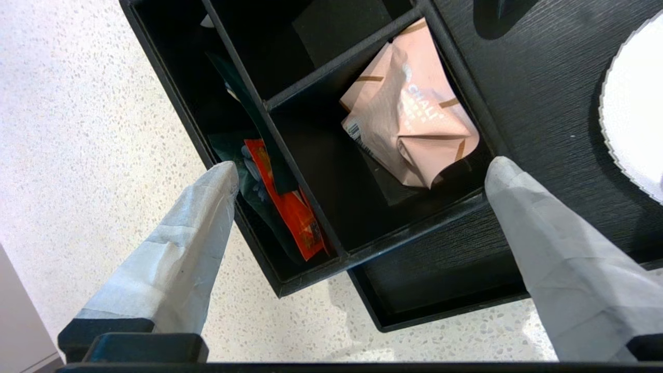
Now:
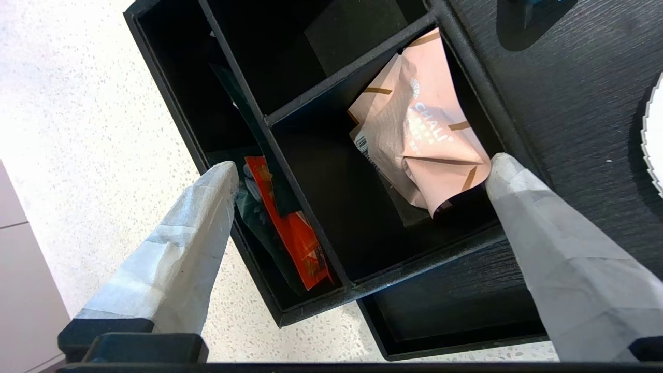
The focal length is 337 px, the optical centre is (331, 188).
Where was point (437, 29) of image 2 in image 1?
[423, 19]
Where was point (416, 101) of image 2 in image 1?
[409, 83]
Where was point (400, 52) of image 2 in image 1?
[390, 41]
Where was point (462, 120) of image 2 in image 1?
[451, 97]
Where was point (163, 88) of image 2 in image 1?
[163, 75]
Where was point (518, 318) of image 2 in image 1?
[500, 283]
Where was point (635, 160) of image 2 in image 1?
[594, 134]
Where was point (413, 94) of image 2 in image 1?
[406, 77]
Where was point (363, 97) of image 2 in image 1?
[355, 86]
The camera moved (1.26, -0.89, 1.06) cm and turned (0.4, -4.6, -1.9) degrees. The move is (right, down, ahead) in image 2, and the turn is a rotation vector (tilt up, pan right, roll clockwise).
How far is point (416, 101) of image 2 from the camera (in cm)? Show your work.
Match in image 1: (409, 83)
Lens distortion: small
With the camera's turn undone = (409, 83) rotated by (-0.4, 4.6, 1.9) degrees = (441, 86)
Parallax in x = 441 - 416 = 25 px
Pixels from centre = 441 - 331 = 110 px
Depth = (focal length * move right - pixels from centre * move ahead) / parallax = (337 * 1.26 - 110 * 1.06) / 25 = (424.62 - 116.6) / 25 = 308.02 / 25 = 12.3 cm
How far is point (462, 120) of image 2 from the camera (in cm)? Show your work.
Match in image 1: (451, 97)
Lens distortion: small
With the camera's turn undone = (451, 97) rotated by (-0.4, 4.6, 1.9) degrees = (485, 101)
Parallax in x = 485 - 462 = 23 px
Pixels from centre = 485 - 331 = 154 px
Depth = (focal length * move right - pixels from centre * move ahead) / parallax = (337 * 1.26 - 154 * 1.06) / 23 = (424.62 - 163.24) / 23 = 261.38 / 23 = 11.4 cm
